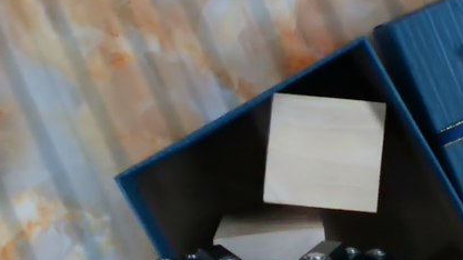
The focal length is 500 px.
I'm curious how wide the square block at pixel (326, 133) is. Report lengths in m. -> 0.060 m
Depth estimate for the square block at pixel (326, 133), please. Report lengths in m. -> 0.263 m
